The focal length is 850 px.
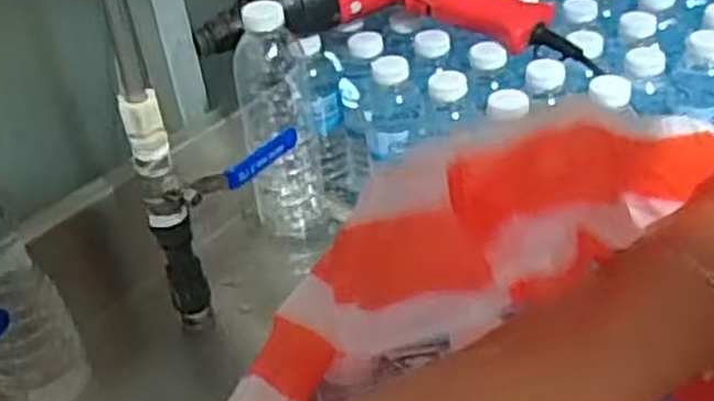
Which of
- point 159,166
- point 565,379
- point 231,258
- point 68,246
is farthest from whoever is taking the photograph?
point 231,258

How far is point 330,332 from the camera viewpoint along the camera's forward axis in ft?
1.242

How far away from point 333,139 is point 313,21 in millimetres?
131

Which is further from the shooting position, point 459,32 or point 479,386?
point 459,32

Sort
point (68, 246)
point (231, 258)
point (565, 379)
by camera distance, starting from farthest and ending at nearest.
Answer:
point (231, 258) > point (68, 246) > point (565, 379)

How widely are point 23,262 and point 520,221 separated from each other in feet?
1.418

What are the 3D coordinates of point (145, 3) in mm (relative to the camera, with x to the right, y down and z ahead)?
(-173, -161, 702)

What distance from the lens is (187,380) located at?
72.0 cm

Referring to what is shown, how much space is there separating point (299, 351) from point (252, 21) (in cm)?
34.0

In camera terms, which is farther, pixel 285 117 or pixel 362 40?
pixel 362 40

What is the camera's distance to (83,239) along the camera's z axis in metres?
0.658

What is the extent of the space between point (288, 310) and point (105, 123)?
417 millimetres

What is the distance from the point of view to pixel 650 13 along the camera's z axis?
0.756 metres

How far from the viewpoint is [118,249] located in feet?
2.213

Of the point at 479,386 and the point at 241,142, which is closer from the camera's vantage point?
the point at 479,386

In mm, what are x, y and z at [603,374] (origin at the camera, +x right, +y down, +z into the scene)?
(71, 50, 242)

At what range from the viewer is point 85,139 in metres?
0.757

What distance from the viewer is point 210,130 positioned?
731 millimetres

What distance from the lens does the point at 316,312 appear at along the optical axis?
1.258ft

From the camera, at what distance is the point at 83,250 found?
660mm

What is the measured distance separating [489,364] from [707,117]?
0.541 m

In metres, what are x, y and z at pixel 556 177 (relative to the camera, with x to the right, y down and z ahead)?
(0.057, -0.006, 0.241)

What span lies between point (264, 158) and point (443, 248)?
0.380 m
